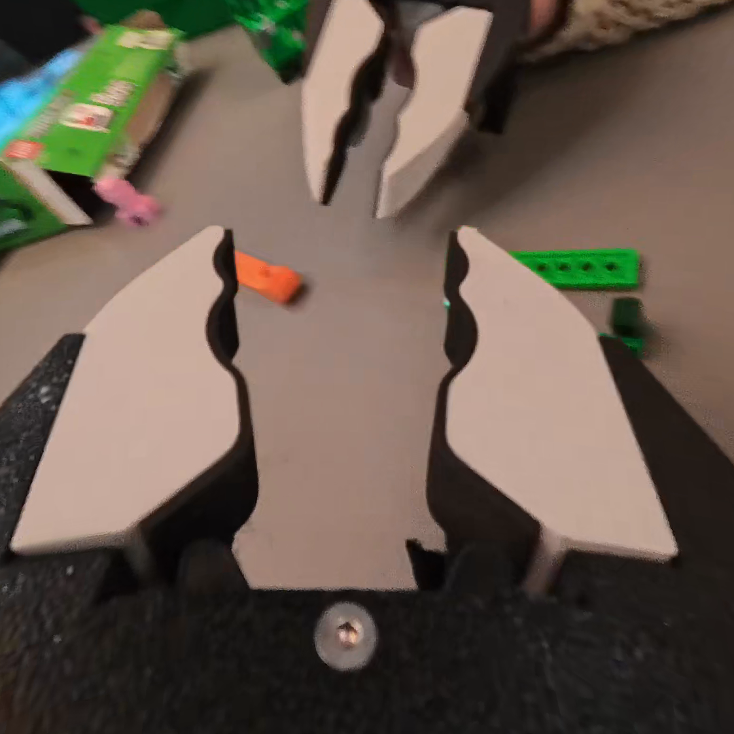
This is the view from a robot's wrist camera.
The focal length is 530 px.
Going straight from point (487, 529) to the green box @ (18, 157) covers 42.8 cm.
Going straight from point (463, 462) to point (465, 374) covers 1.7 cm.
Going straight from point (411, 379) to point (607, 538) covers 14.4 cm.
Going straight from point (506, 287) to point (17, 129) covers 45.2 cm.
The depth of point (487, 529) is 7.5 cm.
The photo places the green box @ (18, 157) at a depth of 35.4 cm.
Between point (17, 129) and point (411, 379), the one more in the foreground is point (411, 379).
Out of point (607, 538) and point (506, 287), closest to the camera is point (607, 538).
